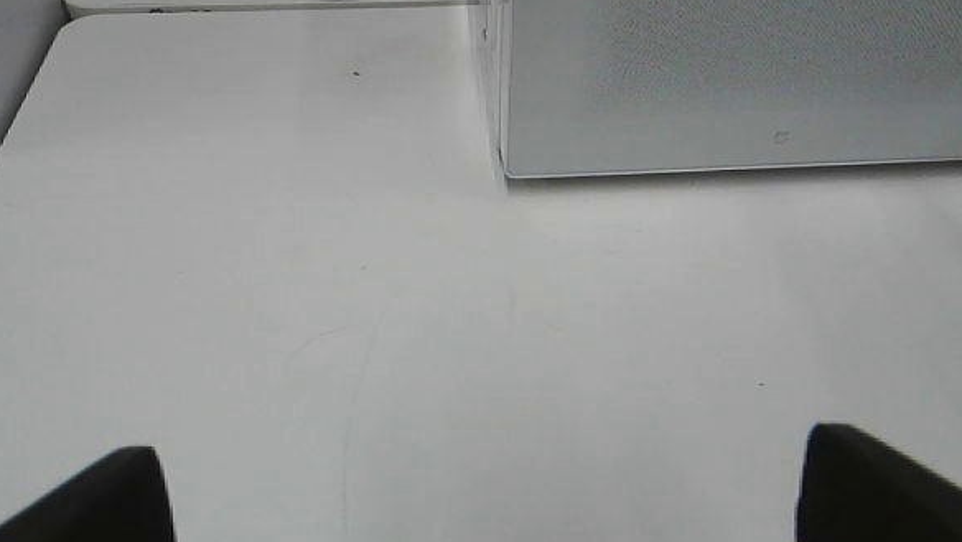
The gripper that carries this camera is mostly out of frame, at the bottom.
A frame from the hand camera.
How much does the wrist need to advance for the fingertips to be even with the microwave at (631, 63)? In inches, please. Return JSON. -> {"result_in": 15.4}
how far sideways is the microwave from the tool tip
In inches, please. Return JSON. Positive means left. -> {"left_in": -3.5}
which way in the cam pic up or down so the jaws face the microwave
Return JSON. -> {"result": "up"}
